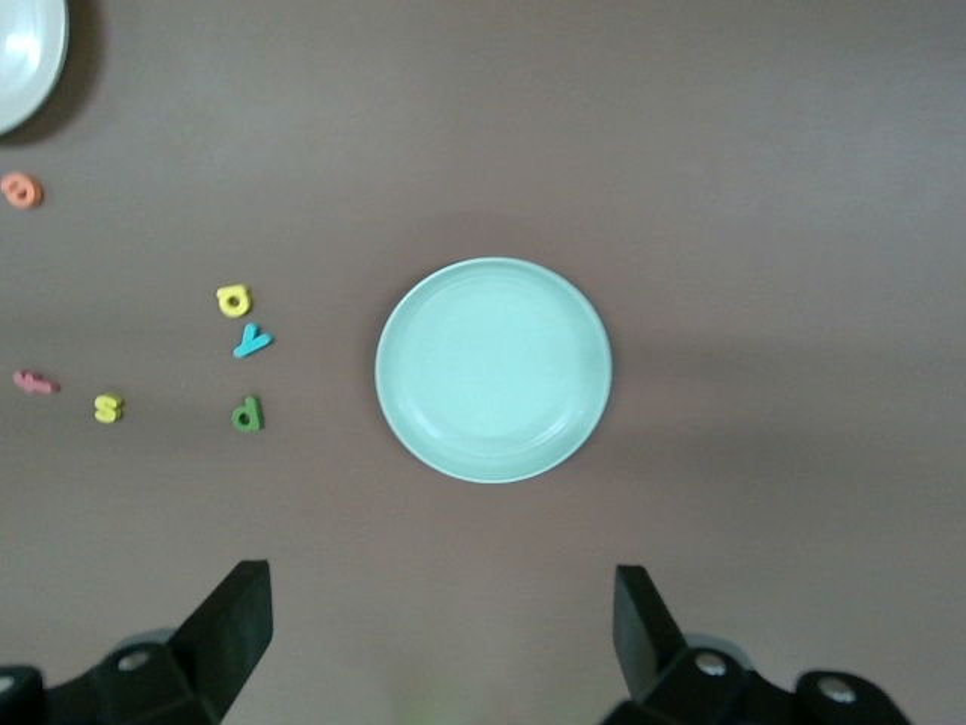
How much more forward travel do the fingers need to be level with the green plate located at (x=494, y=370)? In cm, please.
Answer: ~35.5 cm.
My fingers vs the green plate located at (x=494, y=370): how far apart, left to right? In cm, please.
Answer: 2.1 cm to the right.
